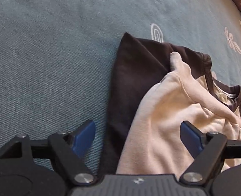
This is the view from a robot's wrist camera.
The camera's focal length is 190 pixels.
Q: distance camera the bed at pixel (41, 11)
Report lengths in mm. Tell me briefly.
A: Approximately 155 millimetres.
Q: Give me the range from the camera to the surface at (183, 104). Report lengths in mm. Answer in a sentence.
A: The camera is 212 millimetres from the surface at (183, 104).
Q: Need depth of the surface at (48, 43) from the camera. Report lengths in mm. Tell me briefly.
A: Somewhere near 155 millimetres.
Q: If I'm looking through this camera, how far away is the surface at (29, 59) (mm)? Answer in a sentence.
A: It's about 142 millimetres away.
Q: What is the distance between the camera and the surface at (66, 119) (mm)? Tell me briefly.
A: Roughly 152 millimetres from the viewpoint.
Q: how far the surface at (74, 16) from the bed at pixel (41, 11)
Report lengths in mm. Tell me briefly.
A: Around 37 millimetres.
